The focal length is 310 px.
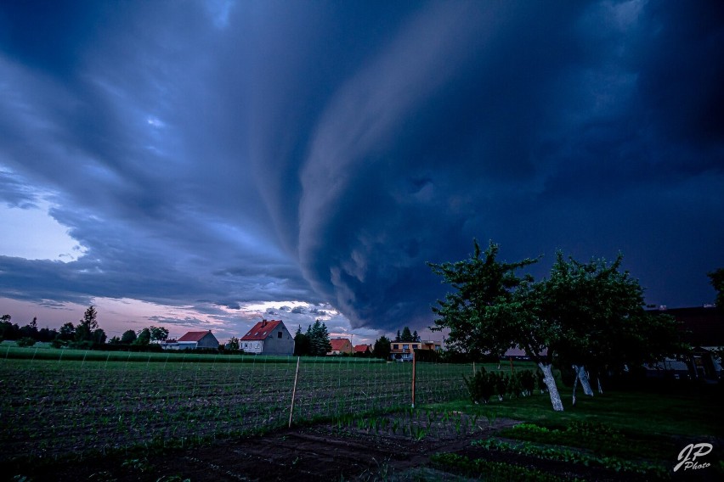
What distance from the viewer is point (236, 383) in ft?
80.0

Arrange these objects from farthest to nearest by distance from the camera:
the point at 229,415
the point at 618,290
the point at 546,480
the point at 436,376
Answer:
the point at 436,376, the point at 618,290, the point at 229,415, the point at 546,480

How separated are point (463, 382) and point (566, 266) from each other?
65.0 feet

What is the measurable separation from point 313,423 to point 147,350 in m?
75.7

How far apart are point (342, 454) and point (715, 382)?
119 feet

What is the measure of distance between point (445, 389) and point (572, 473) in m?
19.7

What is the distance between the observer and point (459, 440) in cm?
979

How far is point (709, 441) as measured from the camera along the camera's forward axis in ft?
31.7

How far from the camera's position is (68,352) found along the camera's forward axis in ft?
177

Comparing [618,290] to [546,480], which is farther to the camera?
[618,290]

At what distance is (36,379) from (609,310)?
35016 mm

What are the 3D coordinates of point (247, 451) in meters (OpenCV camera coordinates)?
(-3.07, 5.65, 8.44)

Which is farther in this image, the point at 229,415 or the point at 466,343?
the point at 466,343

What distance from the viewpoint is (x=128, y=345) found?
7100 centimetres

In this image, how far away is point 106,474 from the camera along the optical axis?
6.54 metres

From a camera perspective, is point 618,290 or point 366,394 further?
point 366,394

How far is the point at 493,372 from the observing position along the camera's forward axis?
62.5ft

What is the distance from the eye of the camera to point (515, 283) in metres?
16.9

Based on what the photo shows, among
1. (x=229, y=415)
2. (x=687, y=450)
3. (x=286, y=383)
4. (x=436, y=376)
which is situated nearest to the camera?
(x=687, y=450)

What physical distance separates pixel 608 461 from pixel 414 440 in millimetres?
4904

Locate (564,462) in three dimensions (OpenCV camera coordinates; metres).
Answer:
(4.89, 5.34, 7.58)

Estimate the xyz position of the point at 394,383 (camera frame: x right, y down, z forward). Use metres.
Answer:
(2.85, 12.49, 27.41)

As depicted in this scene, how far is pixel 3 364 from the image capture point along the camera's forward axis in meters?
31.6
